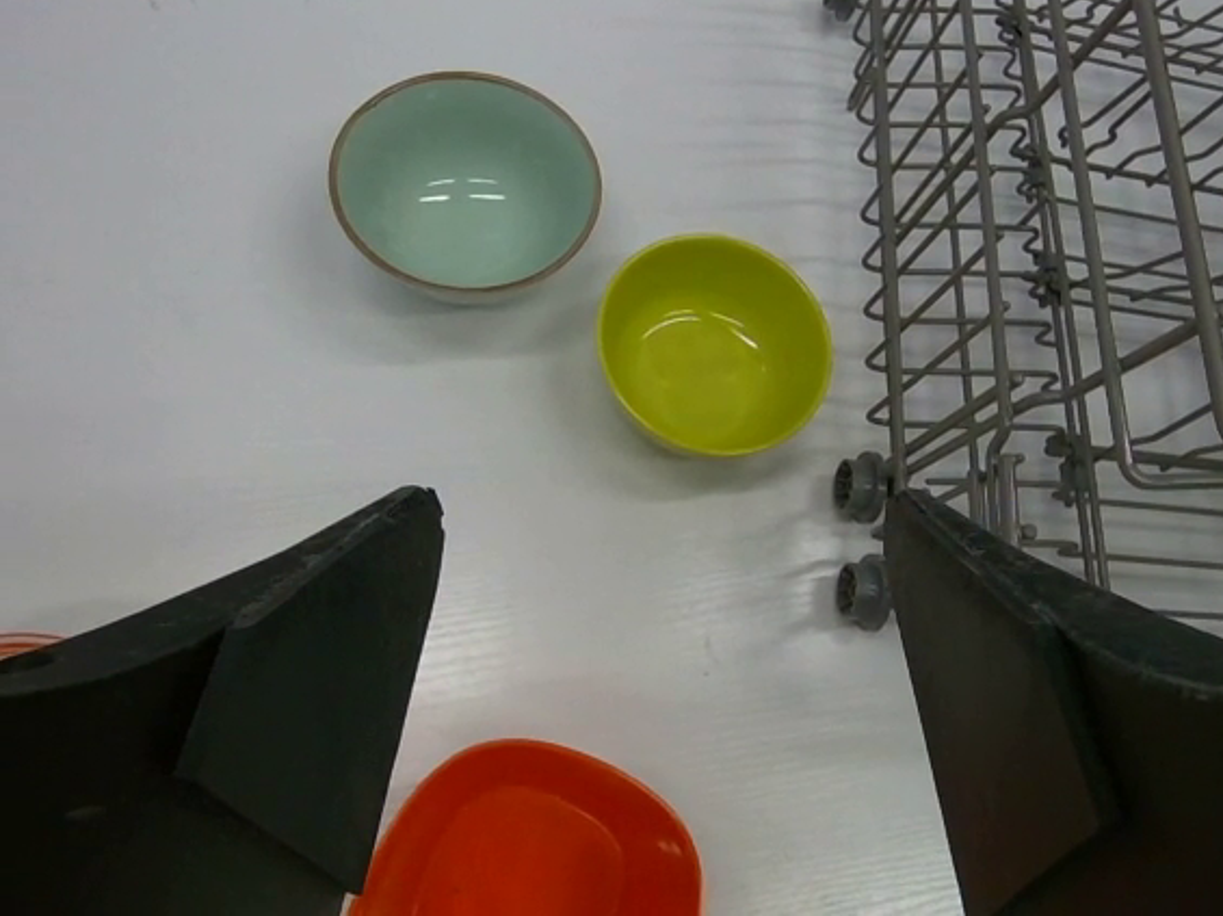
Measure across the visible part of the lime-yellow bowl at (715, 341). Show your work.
True size: about 10.8 cm
Opposite edges: (714, 237), (714, 455)
Size in pixels = 455 - 237 = 218 px
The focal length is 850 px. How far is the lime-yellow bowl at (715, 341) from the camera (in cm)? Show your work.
Distance from the camera = focal length * true size / size in pixels = 850 * 10.8 / 218 = 42.1 cm
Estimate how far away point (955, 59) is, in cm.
55.3
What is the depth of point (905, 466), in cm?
40.9
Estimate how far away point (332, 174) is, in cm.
36.8
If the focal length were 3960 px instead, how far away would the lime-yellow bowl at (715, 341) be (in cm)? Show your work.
Distance from the camera = focal length * true size / size in pixels = 3960 * 10.8 / 218 = 196.2 cm
